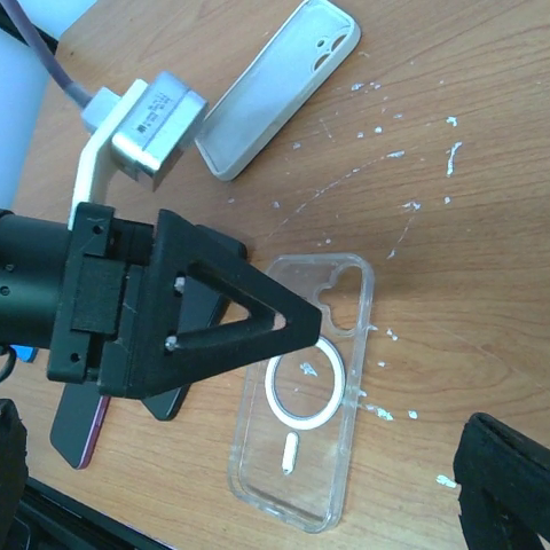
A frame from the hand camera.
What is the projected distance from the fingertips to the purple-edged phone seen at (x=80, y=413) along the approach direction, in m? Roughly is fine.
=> The forward distance from the fingertips along the tool axis to the purple-edged phone seen at (x=80, y=413) is 0.23 m.
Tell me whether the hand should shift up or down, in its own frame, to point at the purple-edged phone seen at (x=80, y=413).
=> In the gripper's own frame, the vertical direction toward the purple-edged phone seen at (x=80, y=413) is down.
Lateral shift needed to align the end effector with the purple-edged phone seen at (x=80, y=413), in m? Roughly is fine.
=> The sideways correction needed to align the end effector with the purple-edged phone seen at (x=80, y=413) is 0.15 m left.
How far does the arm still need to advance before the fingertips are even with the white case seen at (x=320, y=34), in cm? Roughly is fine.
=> The along-axis distance from the fingertips to the white case seen at (x=320, y=34) works out to 32 cm.
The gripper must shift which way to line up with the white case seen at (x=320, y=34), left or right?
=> Aligning the TCP with the white case seen at (x=320, y=34) requires a shift to the right.
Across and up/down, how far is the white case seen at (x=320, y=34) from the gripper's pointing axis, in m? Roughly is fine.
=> To line the gripper up with the white case seen at (x=320, y=34) in its own frame, it should move 0.06 m right and 0.08 m up.
